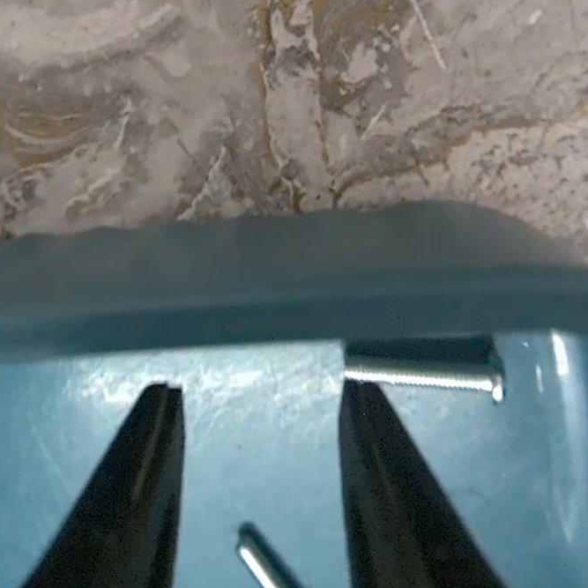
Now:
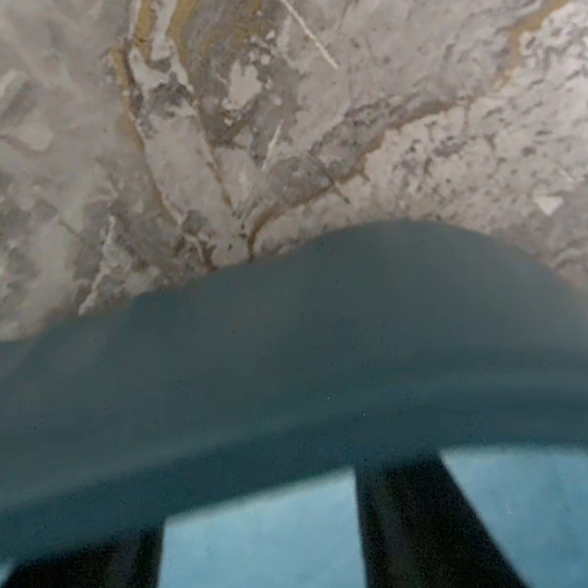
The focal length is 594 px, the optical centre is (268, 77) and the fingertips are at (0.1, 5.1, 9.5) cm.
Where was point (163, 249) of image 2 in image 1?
[261, 185]
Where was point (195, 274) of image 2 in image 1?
[282, 213]
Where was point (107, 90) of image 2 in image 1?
[245, 40]
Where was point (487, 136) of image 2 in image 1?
[556, 156]
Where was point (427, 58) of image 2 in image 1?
[522, 80]
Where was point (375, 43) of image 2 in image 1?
[481, 56]
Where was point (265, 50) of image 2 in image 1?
[388, 40]
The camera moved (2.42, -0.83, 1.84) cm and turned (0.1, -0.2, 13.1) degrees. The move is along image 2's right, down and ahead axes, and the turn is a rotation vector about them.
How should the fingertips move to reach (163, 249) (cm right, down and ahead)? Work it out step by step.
Match in image 1: (261, 185)
Lens distortion: small
Without the rotation = (261, 185) rotated by (-0.1, 0.2, -13.1) degrees = (288, 185)
Disparity in x = 288 - 163 = 125 px
Pixels from centre = 288 - 268 = 20 px
Depth = (focal length × move right - pixels from centre × move ahead) / disparity = (594 × 2.42 - 20 × 1.84) / 125 = (1437.48 - 36.8) / 125 = 1400.68 / 125 = 11.2 cm
Right of the camera ≈ -2.0 cm
Down from the camera ≈ 3.0 cm
Offset = (right, down, depth) - fingertips = (-2.0, 3.0, 11.2) - (0.1, 5.1, 9.5) = (-2.1, -2.1, 1.7) cm
Between the fingers? no
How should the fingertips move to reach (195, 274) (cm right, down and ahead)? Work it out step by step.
Match in image 1: (282, 213)
Lens distortion: small
Without the rotation = (282, 213) rotated by (-0.1, 0.2, -13.1) degrees = (315, 207)
Disparity in x = 315 - 195 = 120 px
Pixels from centre = 315 - 268 = 47 px
Depth = (focal length × move right - pixels from centre × move ahead) / disparity = (594 × 2.42 - 47 × 1.84) / 120 = (1437.48 - 86.48) / 120 = 1351 / 120 = 11.3 cm
Right of the camera ≈ -1.4 cm
Down from the camera ≈ 3.5 cm
Offset = (right, down, depth) - fingertips = (-1.4, 3.5, 11.3) - (0.1, 5.1, 9.5) = (-1.5, -1.6, 1.8) cm
Between the fingers? no
